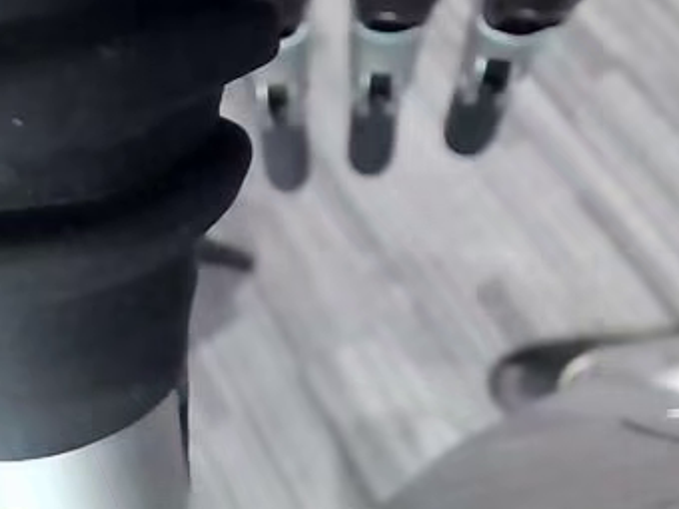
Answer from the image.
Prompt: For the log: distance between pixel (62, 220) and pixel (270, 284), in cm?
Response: Roughly 65.4 cm.

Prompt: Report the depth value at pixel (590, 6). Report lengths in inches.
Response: Roughly 25.9 in.

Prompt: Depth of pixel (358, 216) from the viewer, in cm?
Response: Roughly 69.5 cm.

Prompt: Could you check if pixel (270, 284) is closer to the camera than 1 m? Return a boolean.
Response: True

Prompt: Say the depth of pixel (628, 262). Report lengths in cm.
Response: Roughly 60.4 cm.

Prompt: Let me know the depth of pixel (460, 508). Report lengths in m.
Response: Roughly 0.186 m.

